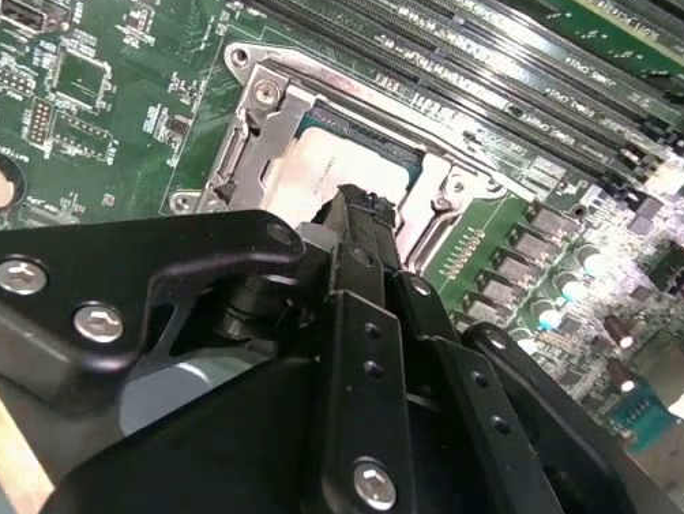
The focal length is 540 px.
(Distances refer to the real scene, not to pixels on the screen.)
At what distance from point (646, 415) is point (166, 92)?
222 mm

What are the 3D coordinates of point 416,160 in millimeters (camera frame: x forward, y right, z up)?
(179, 24, 32)

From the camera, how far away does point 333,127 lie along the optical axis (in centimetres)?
17.4

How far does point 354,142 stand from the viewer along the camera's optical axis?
0.572 feet

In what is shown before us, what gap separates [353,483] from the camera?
62 millimetres

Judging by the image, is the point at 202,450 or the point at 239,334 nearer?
the point at 202,450

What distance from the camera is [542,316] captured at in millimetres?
202

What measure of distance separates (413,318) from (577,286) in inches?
4.26

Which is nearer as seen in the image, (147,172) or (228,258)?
(228,258)

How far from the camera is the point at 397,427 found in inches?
2.88

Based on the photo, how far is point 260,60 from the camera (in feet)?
0.546

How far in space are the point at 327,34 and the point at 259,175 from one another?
0.162 feet

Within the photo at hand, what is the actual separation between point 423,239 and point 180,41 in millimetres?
104

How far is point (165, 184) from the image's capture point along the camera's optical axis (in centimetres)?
19.0

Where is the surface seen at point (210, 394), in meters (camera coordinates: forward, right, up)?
(0.074, -0.018, -0.019)

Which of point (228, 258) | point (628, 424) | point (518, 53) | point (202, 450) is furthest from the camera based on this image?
point (628, 424)

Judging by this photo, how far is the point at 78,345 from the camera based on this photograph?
0.064 metres

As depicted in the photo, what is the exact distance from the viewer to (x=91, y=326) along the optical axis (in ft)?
0.220

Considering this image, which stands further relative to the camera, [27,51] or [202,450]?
[27,51]

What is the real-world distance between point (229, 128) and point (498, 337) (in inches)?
4.26

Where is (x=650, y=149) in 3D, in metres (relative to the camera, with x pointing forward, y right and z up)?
(0.169, 0.095, 0.033)

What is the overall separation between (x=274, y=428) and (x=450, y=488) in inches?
1.05

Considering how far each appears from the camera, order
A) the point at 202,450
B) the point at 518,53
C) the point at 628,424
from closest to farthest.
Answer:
the point at 202,450 → the point at 518,53 → the point at 628,424
